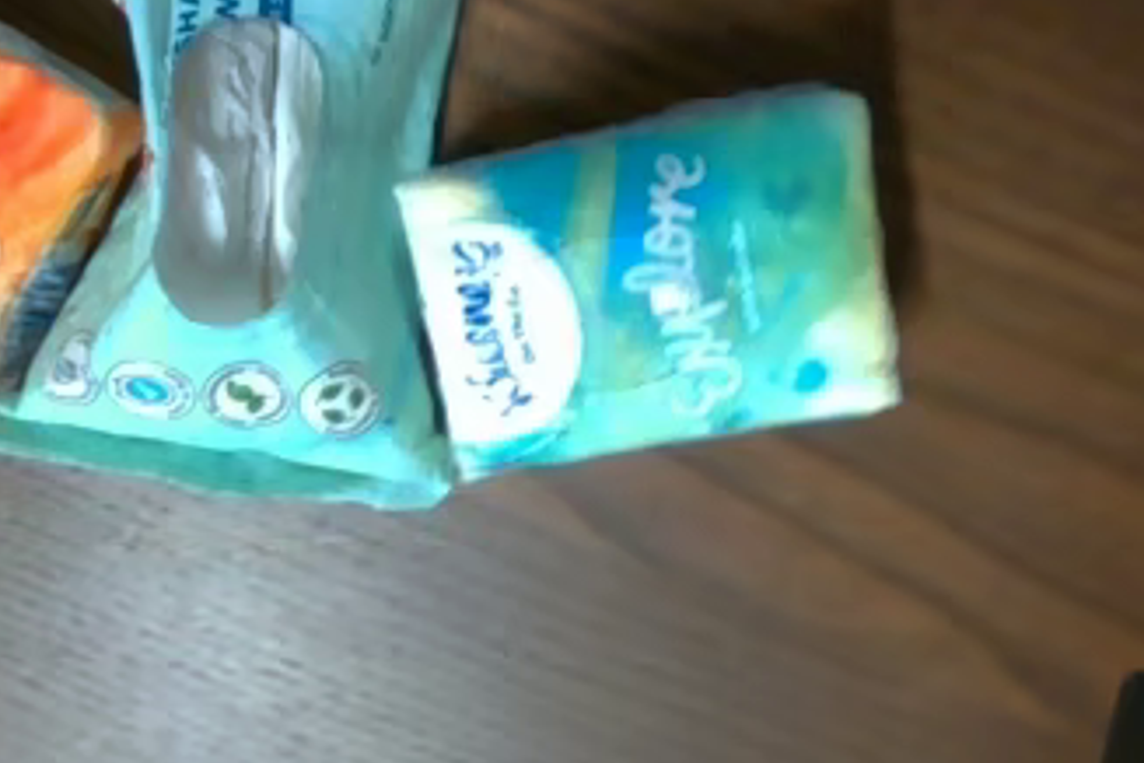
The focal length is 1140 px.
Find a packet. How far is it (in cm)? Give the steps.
Location: (638, 253)
Edge pixels: (426, 317), (875, 242)
Apparent size = √((875 − 426)² + (317 − 242)²) = 455 px
Physical size ≈ 7.0 cm
Distance = focal length × physical size / apparent size = 1140 × 7.0 / 455 = 17.5 cm
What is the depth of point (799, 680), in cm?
22.3
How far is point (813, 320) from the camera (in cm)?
17.6
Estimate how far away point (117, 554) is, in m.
0.230
